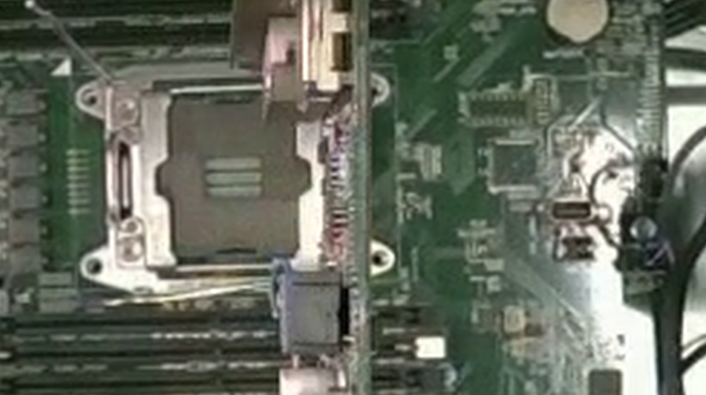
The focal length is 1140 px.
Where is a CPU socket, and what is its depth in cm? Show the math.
Location: (214, 174)
Opposite edges: (200, 67), (204, 277)
Apparent span = sqrt((204 - 200)^2 + (277 - 67)^2) = 210 px
Physical span: about 6.9 cm
Distance from the camera = focal length * physical span / apparent span = 1140 * 6.9 / 210 = 37.5 cm
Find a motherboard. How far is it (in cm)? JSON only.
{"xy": [67, 209], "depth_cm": 37.6}
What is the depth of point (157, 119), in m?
0.37
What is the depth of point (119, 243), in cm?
37.3
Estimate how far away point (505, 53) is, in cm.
37.2
